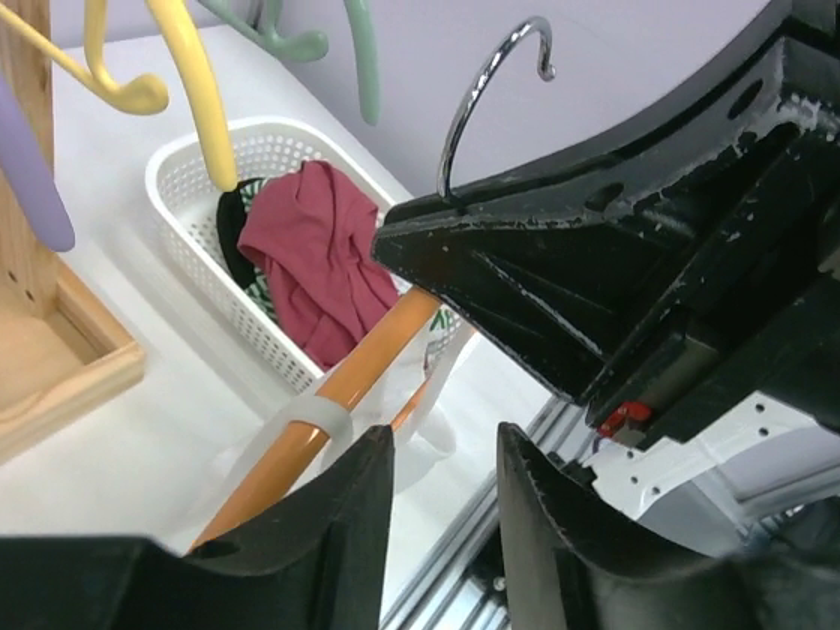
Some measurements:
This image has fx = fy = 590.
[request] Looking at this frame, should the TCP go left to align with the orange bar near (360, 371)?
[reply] yes
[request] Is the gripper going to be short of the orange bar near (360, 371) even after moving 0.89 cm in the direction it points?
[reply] yes
